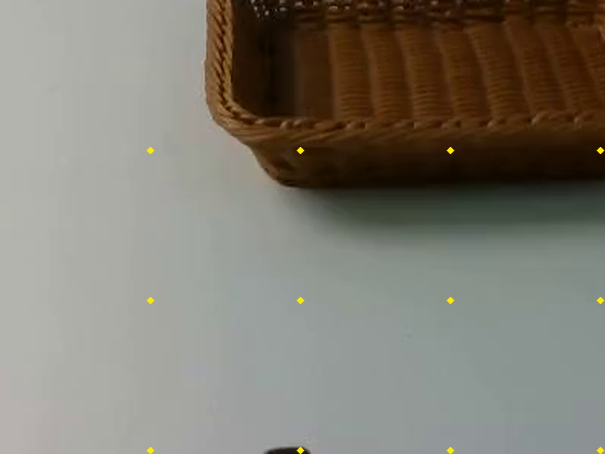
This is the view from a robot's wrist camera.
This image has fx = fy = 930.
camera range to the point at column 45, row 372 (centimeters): 47.5
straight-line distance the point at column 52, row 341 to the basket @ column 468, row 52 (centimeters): 33.7
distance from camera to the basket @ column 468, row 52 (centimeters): 64.1
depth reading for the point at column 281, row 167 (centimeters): 53.8
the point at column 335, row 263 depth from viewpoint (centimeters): 52.0
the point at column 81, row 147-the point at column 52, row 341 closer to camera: point at column 52, row 341
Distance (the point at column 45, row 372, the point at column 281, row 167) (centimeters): 16.9
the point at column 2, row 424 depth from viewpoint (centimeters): 45.5
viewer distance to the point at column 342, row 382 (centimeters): 46.8
